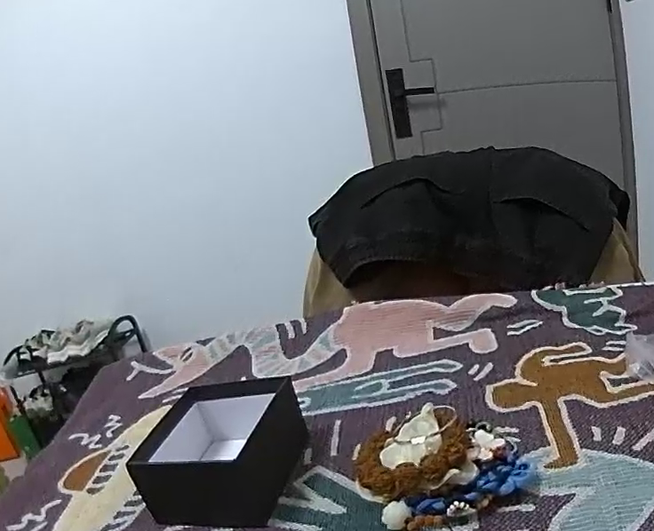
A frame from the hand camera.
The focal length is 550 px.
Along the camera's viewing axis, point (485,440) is 0.36 metres out.
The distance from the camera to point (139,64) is 1.85 metres.
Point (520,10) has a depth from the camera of 1.63 metres.
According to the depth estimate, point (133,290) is 2.09 metres from the camera.
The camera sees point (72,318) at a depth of 2.17 metres.
